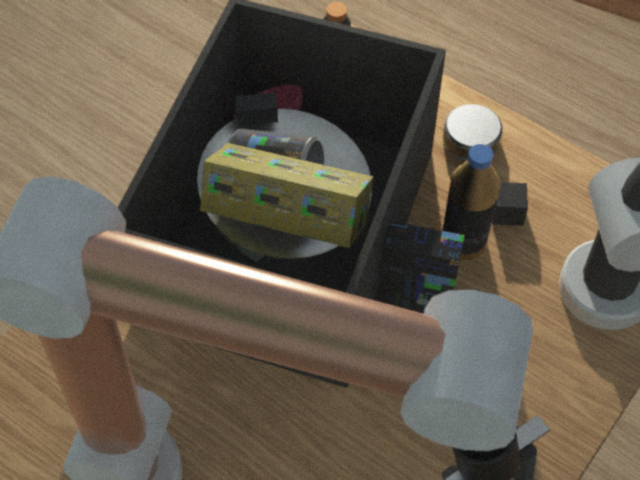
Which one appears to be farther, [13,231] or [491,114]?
[491,114]

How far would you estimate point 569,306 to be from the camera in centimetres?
145.7

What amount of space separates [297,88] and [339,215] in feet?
1.074

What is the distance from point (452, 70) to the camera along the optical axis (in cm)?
294.1

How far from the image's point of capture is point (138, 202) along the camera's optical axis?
1.327m

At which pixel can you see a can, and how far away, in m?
(471,129), 1.591 m

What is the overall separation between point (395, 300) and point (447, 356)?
54.3 centimetres

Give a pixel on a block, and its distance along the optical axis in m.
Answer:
(256, 109), 1.442 m

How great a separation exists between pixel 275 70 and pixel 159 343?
42.2 centimetres

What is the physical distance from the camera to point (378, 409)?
1389mm

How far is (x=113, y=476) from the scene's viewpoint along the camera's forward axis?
3.939 feet

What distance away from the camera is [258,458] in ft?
4.441

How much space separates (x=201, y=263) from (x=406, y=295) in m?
0.548

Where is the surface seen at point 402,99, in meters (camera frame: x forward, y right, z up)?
(1.520, 0.114, 0.194)

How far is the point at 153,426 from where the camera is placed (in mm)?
1234

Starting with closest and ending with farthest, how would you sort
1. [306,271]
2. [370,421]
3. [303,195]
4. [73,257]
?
1. [73,257]
2. [303,195]
3. [370,421]
4. [306,271]

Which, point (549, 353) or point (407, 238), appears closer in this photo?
point (407, 238)

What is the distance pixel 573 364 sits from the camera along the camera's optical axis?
142.3 centimetres

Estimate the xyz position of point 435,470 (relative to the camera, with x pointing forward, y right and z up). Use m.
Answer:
(1.345, 0.141, -0.282)
